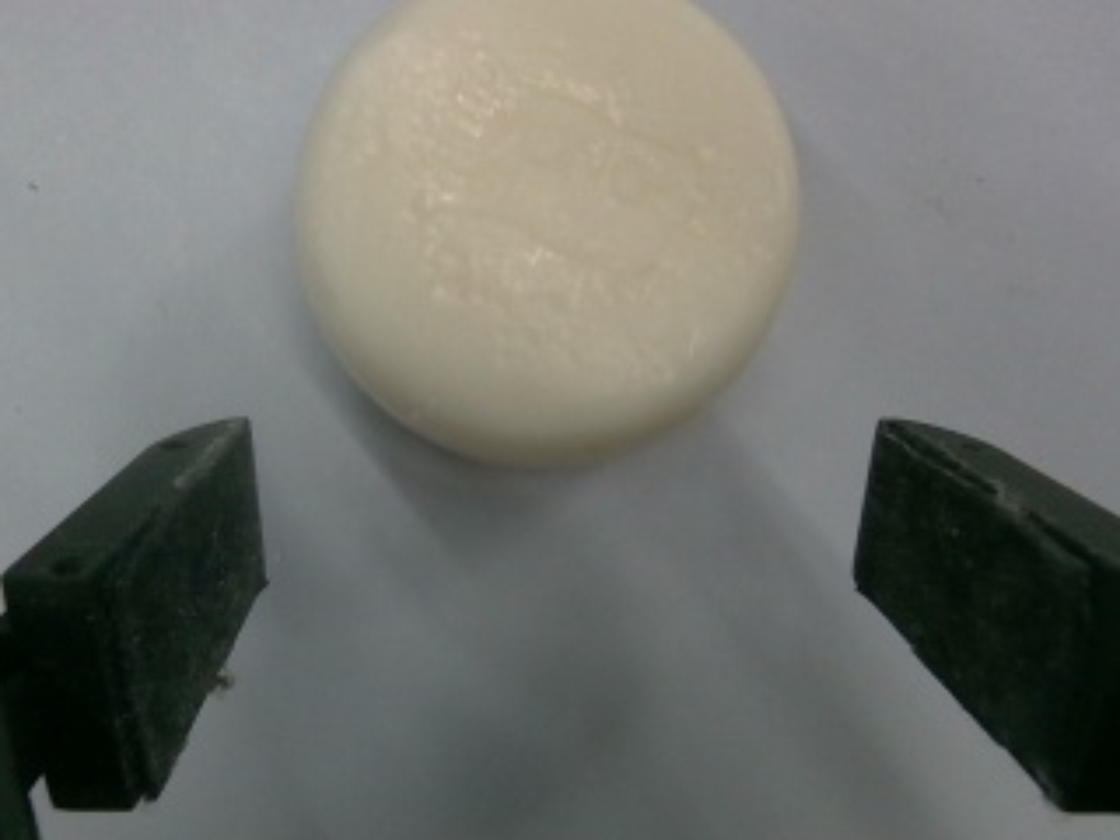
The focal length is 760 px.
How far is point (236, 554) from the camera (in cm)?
8.7
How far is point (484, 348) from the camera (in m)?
0.089
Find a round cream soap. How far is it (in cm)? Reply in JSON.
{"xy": [547, 183], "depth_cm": 9.1}
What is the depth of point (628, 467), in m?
0.122
